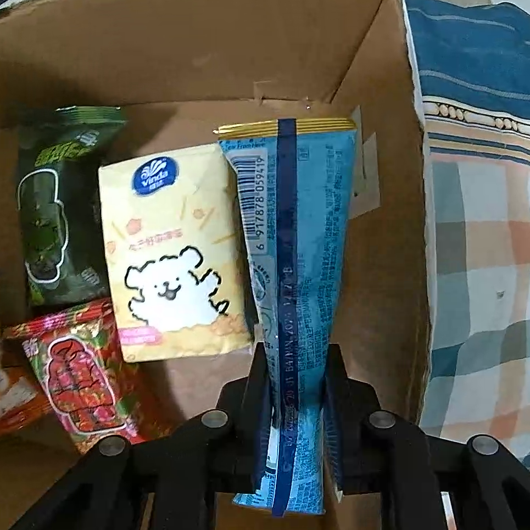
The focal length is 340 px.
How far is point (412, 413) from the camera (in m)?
0.093
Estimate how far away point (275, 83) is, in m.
0.163
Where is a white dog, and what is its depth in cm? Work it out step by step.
Pixel: (175, 293)
Edges: (161, 256), (186, 327)
Apparent size = √((186 − 161)² + (327 − 256)²) = 75 px
Real size ≈ 3.2 cm
Distance = focal length × real size ÷ apparent size = 340 × 3.2 ÷ 75 = 14.5 cm
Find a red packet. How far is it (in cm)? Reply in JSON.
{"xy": [78, 378], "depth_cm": 14.5}
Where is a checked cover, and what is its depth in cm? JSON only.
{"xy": [524, 268], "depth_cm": 20.0}
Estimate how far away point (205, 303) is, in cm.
13.9
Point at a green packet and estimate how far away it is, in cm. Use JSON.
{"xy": [57, 212], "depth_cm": 13.5}
